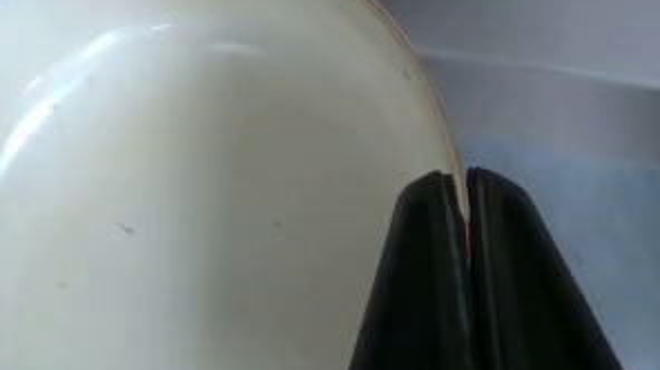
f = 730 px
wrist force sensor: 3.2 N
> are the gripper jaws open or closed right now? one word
Closed
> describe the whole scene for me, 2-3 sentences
A cream-white round dish with a thin brownish rim fills most of the left and centre, with a few small dark specks on its surface. Two black gripper fingers come up from the bottom right and meet at the dish's rim. The background on the right is a blurry grey-blue surface with a paler edge running across it.
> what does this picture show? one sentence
A close-up of two black gripper fingers at the rim of a round cream-white dish, with a blurry grey-blue surface behind.
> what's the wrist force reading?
The wrist force sensor reads 3.2 N.
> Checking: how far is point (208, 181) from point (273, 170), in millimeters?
17
